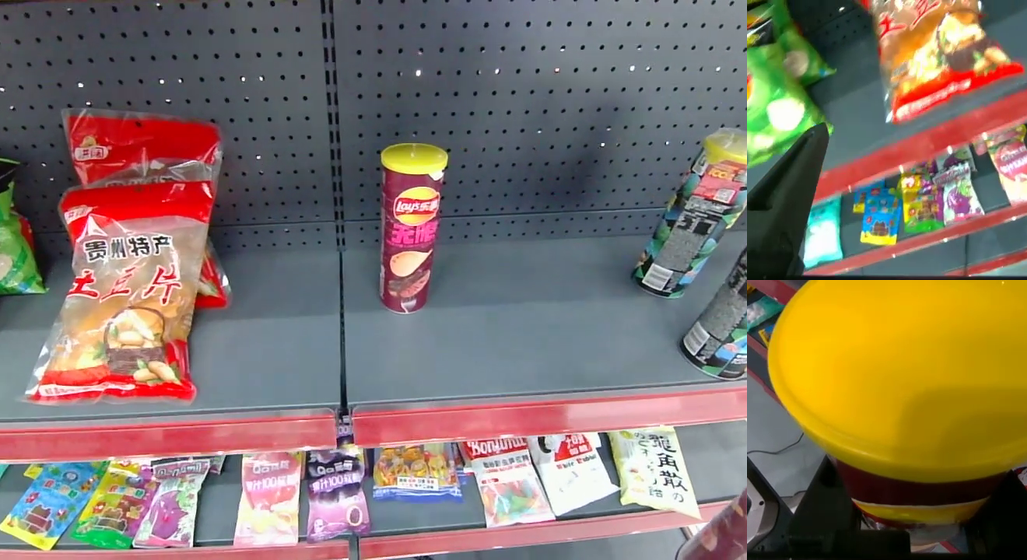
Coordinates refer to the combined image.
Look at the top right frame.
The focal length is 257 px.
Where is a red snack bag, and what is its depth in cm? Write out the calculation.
Location: (945, 54)
Edge pixels: (879, 62), (996, 42)
Size in pixels = √((996 − 879)² + (62 − 42)²) = 119 px
True size ≈ 15.1 cm
Depth = focal length × true size ÷ size in pixels = 257 × 15.1 ÷ 119 = 32.6 cm
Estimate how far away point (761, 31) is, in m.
0.36
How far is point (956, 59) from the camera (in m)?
0.31
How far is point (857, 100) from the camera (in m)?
0.41
